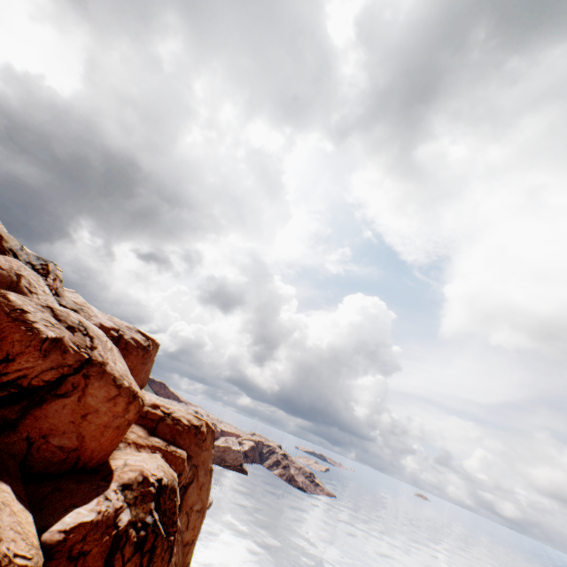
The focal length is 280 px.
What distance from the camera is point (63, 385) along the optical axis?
84.0 ft

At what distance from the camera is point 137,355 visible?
37.0 m

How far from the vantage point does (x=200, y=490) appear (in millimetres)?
46094

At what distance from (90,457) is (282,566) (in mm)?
50556

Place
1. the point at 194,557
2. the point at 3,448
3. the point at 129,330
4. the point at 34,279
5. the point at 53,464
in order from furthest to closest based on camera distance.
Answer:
the point at 194,557 > the point at 129,330 > the point at 34,279 > the point at 53,464 > the point at 3,448

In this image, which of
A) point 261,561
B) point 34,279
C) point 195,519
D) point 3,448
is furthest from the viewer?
point 261,561

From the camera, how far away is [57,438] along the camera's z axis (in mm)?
24859

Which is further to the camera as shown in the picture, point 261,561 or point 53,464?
point 261,561

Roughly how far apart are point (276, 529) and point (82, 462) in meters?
65.7

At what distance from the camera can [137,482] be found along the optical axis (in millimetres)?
26438

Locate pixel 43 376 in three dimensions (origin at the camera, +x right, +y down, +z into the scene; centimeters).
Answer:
(-2020, 788, 2389)

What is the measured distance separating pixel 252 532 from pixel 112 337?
59.5 metres

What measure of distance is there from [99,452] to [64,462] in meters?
2.85

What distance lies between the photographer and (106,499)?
23.0 meters

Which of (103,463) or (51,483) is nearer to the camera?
(51,483)

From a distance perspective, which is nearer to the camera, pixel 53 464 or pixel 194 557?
pixel 53 464

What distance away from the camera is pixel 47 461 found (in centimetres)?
2434

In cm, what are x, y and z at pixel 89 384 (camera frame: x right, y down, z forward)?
(-1847, 963, 2692)

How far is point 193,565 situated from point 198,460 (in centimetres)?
1543

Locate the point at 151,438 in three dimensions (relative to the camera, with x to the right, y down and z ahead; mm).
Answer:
(-19315, 22545, 41344)

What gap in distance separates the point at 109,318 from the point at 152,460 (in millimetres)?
18508

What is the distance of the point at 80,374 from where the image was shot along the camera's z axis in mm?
26297

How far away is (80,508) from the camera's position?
20984mm
